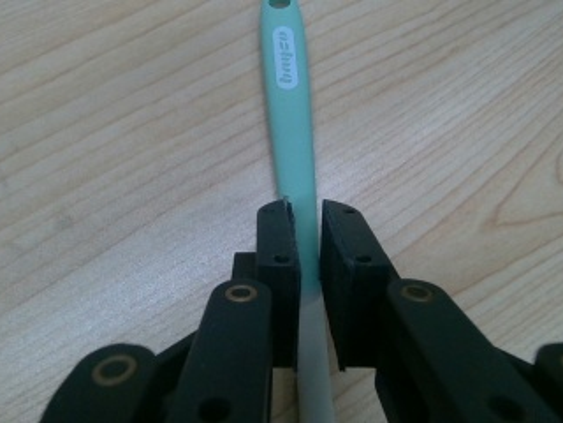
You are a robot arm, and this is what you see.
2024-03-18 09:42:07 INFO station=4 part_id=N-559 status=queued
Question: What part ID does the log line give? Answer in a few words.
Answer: The part ID is N-559.

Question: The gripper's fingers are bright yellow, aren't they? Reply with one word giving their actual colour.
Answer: Black

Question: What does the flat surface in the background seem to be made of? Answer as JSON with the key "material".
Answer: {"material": "wood or wood-look laminate"}

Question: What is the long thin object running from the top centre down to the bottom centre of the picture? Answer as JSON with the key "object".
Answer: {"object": "utensil with a mint-green handle"}

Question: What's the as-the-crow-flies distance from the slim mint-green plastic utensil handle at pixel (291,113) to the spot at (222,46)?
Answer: Estimated: 5.2 cm.

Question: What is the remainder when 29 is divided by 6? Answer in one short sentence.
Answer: The remainder is 5.

